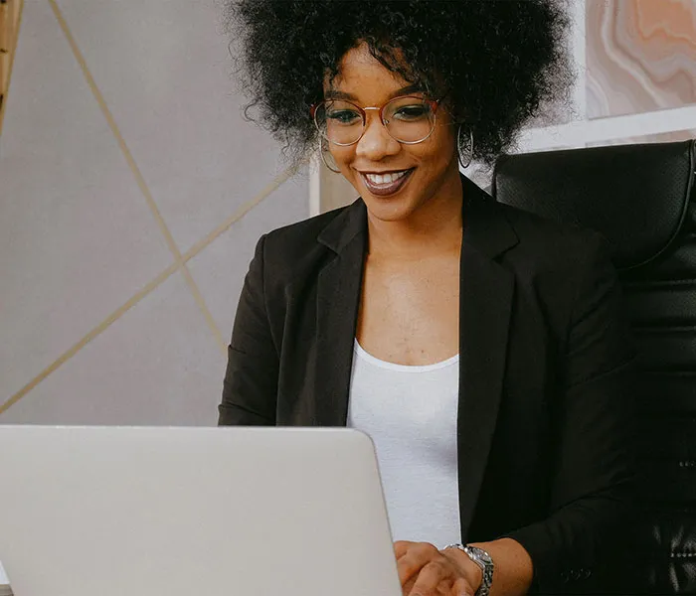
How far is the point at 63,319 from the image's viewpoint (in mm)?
2609

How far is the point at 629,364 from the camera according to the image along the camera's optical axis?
133 centimetres

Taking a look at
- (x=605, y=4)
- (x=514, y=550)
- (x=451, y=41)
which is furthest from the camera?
(x=605, y=4)

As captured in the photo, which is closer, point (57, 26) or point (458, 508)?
point (458, 508)

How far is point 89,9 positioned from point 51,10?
0.37 ft

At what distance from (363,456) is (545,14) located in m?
0.95

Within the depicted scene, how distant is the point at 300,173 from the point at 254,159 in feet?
0.49

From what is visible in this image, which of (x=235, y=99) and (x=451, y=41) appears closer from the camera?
(x=451, y=41)

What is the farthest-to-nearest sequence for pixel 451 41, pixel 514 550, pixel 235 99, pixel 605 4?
pixel 235 99, pixel 605 4, pixel 451 41, pixel 514 550

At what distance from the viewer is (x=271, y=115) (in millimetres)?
1578

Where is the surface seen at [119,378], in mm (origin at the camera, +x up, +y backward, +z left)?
(-205, -2572, 577)

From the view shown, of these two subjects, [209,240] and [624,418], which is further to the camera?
[209,240]

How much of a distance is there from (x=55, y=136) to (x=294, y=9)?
1.36 m

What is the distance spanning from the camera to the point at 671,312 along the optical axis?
1447 mm

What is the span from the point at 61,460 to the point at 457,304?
0.76m

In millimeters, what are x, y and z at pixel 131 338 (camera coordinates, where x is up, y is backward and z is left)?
(-101, -2557, 543)

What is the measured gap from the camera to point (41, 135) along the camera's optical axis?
2.60m

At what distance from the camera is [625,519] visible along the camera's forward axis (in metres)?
1.29

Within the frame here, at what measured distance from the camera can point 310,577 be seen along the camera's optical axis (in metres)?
0.71

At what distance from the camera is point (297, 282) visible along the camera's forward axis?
1.46 metres

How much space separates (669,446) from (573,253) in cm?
32

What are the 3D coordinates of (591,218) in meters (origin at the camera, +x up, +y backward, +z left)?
(0.11, -1.46, -0.35)

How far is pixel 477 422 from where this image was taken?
129cm
